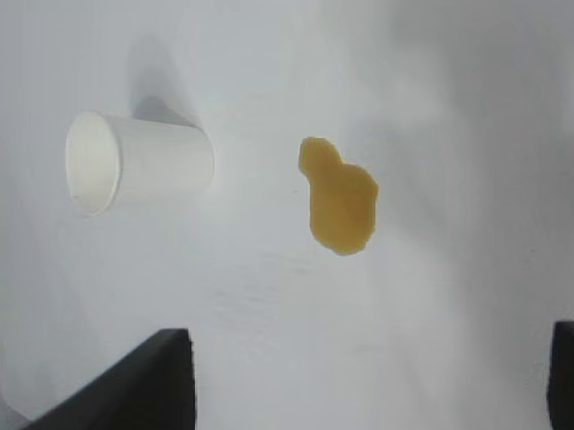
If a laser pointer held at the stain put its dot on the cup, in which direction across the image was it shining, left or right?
left
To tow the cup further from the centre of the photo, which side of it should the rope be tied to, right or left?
left
